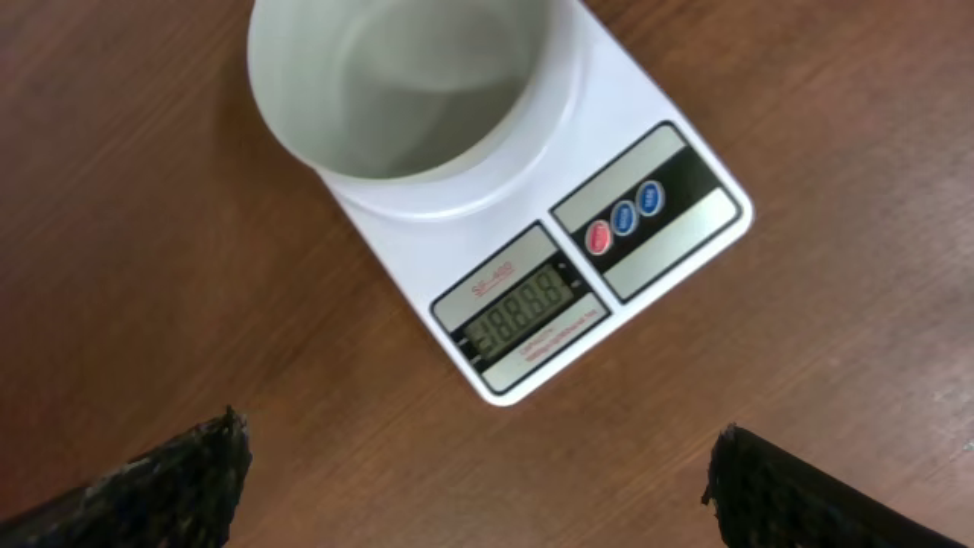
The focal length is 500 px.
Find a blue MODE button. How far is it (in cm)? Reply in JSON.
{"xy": [650, 198], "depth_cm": 22.2}
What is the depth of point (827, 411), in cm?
21.9
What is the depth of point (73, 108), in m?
0.321
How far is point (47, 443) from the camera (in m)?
0.305
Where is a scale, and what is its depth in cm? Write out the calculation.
Position in the image: (525, 274)
Edge pixels: (410, 302), (674, 106)
Apparent span = sqrt((674 - 410)**2 + (302 - 106)**2) = 329 px
Actual span ~ 15.1 cm
Distance from the camera = focal length * actual span / apparent span = 500 * 15.1 / 329 = 22.9 cm
